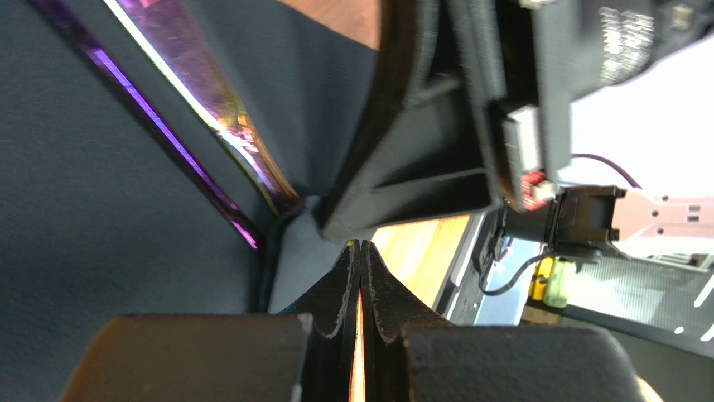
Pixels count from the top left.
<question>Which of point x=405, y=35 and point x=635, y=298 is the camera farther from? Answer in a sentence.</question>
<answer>From the camera's viewpoint, the farther of point x=405, y=35 and point x=635, y=298 is point x=635, y=298.</answer>
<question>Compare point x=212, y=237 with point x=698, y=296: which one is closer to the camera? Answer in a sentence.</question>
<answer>Weighing point x=212, y=237 against point x=698, y=296 for camera distance, the nearer is point x=212, y=237.</answer>
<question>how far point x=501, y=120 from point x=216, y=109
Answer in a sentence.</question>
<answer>The distance separating point x=501, y=120 and point x=216, y=109 is roughly 98 mm.</answer>
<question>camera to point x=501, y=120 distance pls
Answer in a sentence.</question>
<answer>Judging by eye, point x=501, y=120 is 120 mm from the camera.</answer>
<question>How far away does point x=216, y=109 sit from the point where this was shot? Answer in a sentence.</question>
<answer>Point x=216, y=109 lies at roughly 126 mm from the camera.</answer>
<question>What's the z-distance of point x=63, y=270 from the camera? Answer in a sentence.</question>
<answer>From the lens, point x=63, y=270 is about 96 mm away.</answer>
